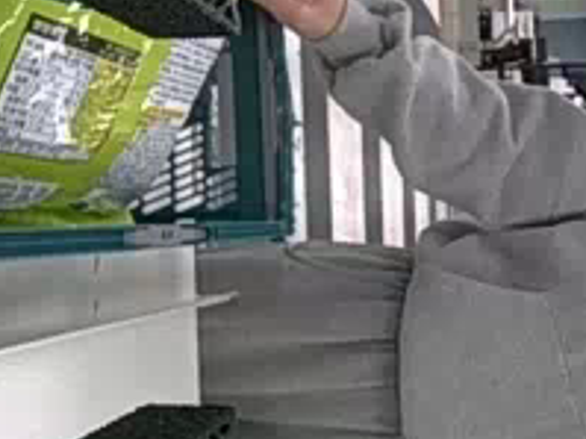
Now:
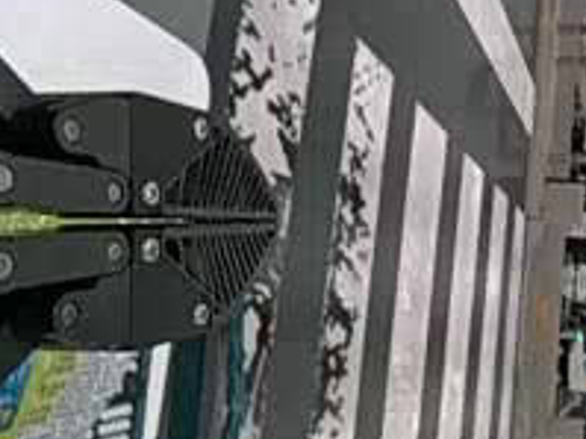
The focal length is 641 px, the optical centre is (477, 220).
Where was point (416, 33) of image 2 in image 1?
out of view
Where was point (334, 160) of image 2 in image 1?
hidden
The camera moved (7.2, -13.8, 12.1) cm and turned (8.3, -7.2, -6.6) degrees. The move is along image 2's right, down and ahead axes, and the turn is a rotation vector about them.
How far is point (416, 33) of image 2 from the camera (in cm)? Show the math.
Match in image 1: out of view, so can't triangulate
Estimated depth: about 322.7 cm
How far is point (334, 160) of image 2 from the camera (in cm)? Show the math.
Match in image 1: hidden, so can't triangulate
Estimated depth: about 245.1 cm
